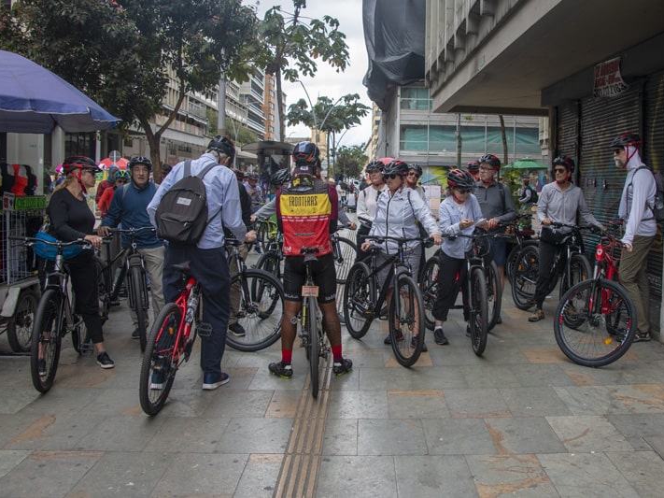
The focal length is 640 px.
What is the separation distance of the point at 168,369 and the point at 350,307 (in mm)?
2609

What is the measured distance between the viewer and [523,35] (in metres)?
7.84

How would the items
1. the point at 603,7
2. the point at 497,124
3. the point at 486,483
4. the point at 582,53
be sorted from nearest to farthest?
the point at 486,483, the point at 603,7, the point at 582,53, the point at 497,124

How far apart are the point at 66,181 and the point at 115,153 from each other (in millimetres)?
16149

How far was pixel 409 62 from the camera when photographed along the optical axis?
143 feet

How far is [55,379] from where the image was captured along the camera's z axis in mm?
5373

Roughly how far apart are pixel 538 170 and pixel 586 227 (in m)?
23.5

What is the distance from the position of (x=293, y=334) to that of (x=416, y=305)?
1070 mm

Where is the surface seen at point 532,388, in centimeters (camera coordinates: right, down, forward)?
(159, 110, 502)

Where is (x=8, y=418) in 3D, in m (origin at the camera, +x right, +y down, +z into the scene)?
(-2.28, 1.19, 4.54)

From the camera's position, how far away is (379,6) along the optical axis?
142ft

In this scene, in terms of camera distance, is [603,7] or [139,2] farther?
[139,2]

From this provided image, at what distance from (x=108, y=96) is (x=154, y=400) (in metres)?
9.16

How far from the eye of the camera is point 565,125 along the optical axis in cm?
1077

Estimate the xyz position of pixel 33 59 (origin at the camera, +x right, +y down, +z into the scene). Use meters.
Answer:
(-5.23, -3.32, 11.25)

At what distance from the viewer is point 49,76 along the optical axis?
607 centimetres

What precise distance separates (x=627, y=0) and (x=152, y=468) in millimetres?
5938

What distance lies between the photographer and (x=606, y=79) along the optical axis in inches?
335

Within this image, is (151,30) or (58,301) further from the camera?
(151,30)

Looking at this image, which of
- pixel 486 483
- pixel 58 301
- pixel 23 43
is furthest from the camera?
pixel 23 43

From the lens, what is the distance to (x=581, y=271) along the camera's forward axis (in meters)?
6.95

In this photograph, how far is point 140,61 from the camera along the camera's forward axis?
12.4 meters

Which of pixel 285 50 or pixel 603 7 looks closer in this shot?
pixel 603 7
